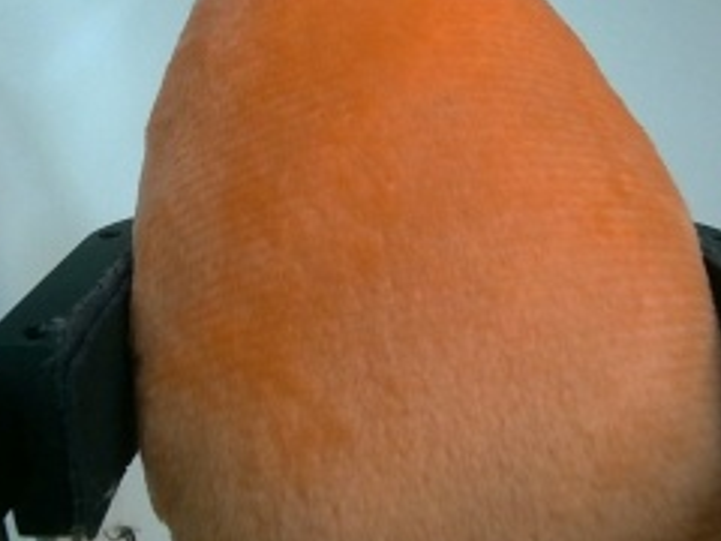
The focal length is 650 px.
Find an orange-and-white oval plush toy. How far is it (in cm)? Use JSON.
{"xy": [434, 395], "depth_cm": 6.0}
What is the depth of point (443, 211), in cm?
6.5
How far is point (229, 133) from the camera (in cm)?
7.2
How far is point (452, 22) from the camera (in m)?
0.07
